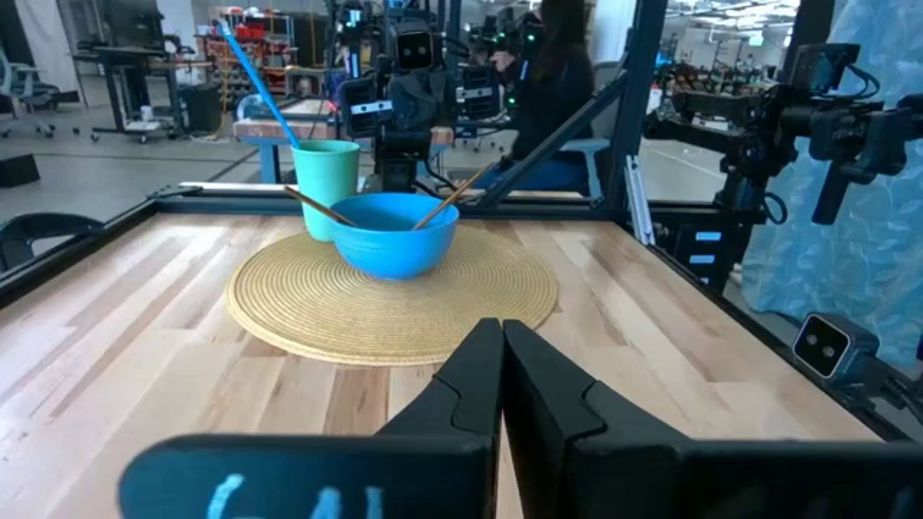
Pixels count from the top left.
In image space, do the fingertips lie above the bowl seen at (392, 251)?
no
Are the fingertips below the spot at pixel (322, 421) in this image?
no
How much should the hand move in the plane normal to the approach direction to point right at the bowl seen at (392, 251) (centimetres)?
left by 9.2 / down by 11.1
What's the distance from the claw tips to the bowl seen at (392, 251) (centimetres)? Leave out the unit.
43.0
